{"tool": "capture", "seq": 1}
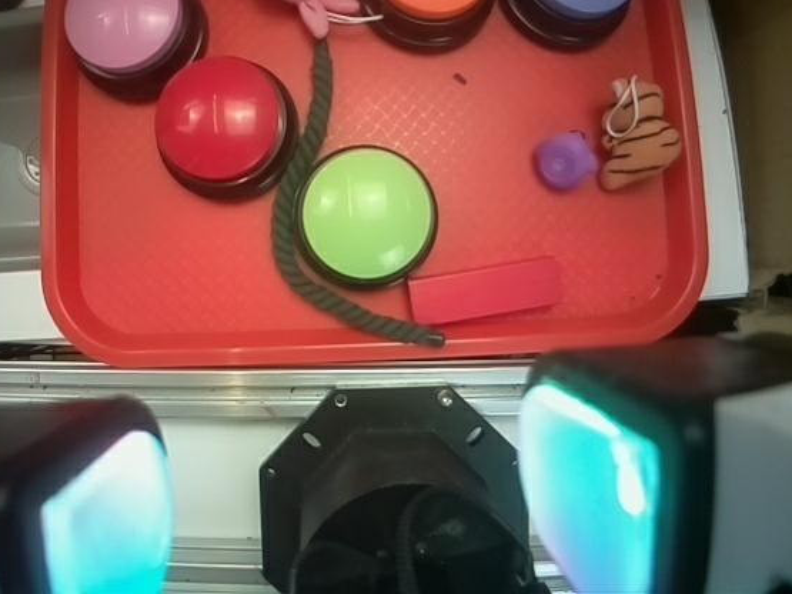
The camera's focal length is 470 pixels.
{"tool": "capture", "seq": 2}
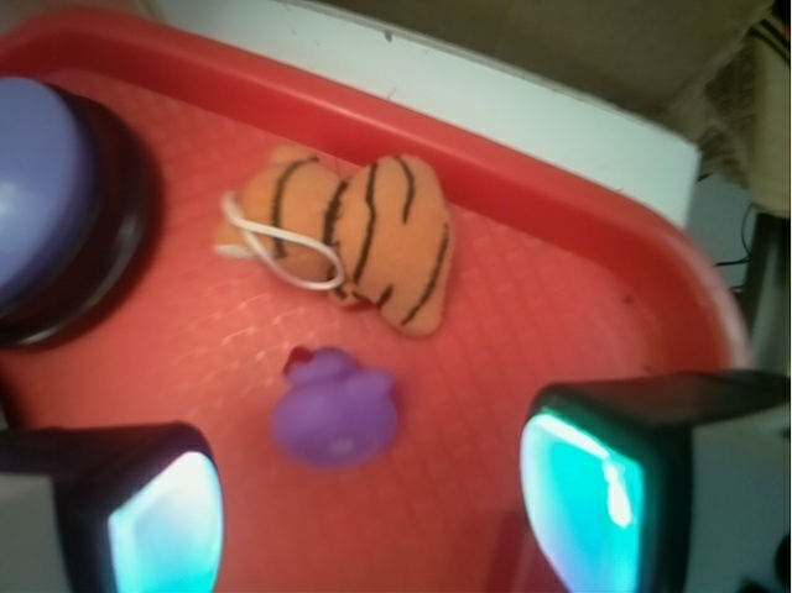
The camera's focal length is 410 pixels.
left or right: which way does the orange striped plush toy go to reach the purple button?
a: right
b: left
b
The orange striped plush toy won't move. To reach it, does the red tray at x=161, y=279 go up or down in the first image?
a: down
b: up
b
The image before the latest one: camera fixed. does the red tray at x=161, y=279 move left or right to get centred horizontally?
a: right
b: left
a
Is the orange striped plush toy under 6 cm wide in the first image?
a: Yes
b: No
a
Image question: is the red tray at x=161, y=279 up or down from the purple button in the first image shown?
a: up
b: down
b
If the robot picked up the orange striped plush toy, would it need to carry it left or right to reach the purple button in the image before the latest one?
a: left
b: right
a
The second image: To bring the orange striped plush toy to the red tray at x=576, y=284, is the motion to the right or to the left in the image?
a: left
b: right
b
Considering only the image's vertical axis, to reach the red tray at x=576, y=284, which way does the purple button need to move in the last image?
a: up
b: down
b
